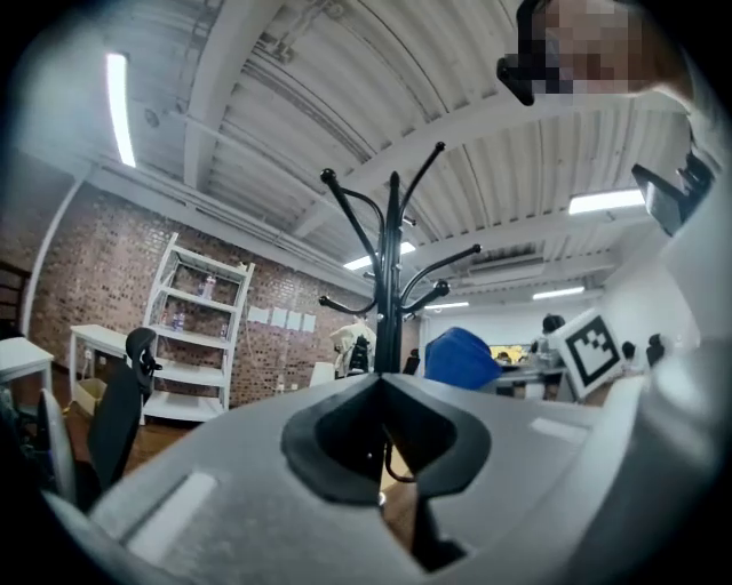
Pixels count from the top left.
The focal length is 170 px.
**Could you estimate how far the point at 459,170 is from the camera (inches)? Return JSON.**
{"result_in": 54.5}

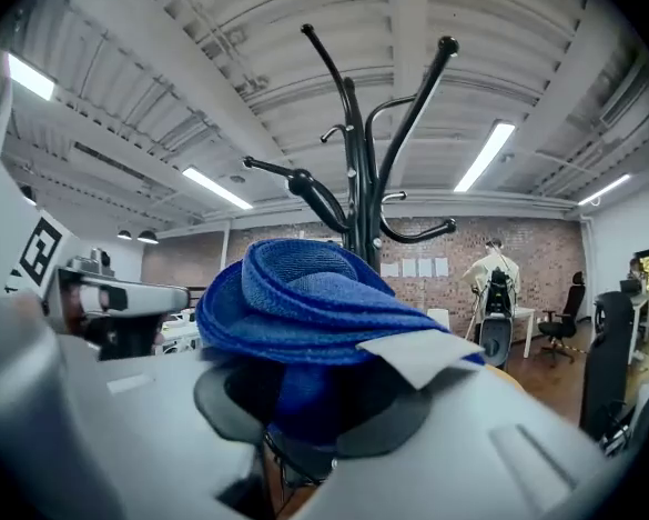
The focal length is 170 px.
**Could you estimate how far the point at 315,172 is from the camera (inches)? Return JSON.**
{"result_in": 93.9}

